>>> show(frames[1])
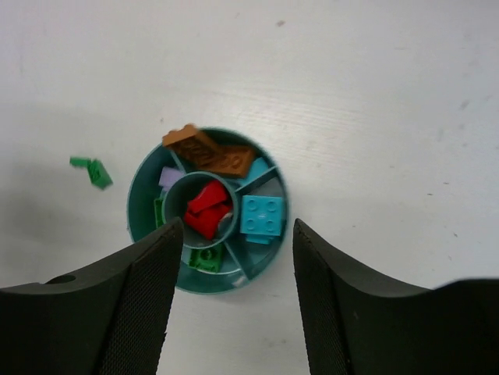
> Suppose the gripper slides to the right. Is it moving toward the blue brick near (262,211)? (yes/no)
yes
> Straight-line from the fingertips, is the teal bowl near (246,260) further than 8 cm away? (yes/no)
yes
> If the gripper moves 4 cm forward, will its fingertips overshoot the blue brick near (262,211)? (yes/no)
no
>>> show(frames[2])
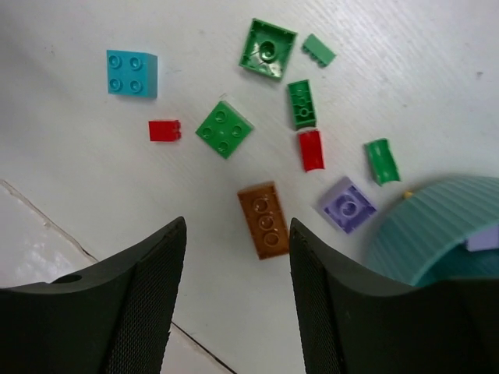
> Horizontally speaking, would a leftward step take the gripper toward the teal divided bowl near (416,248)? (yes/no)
no
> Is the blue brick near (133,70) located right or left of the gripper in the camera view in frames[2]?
left
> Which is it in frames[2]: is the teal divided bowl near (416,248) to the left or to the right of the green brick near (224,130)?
right
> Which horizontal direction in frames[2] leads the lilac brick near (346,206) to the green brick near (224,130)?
left
